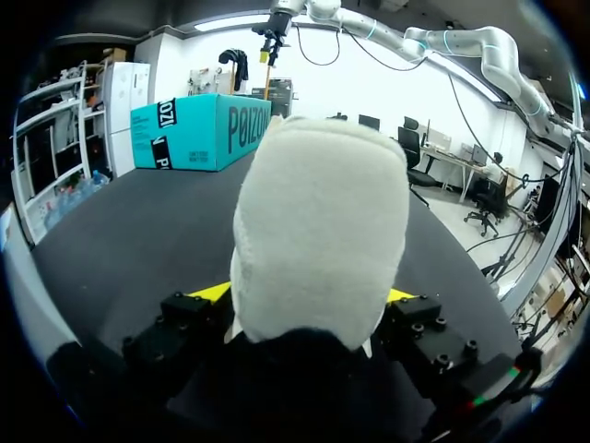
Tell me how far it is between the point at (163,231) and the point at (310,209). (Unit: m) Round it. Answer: around 0.2 m
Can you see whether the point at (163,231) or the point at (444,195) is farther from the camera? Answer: the point at (444,195)
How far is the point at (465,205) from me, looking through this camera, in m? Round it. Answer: around 2.6 m
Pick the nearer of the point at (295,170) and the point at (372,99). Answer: the point at (295,170)
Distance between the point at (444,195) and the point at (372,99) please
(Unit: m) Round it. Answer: around 2.2 m
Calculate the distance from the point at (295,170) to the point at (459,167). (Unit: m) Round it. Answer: around 4.4 m
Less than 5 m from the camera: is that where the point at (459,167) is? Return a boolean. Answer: true
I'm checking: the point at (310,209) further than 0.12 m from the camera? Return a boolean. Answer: false
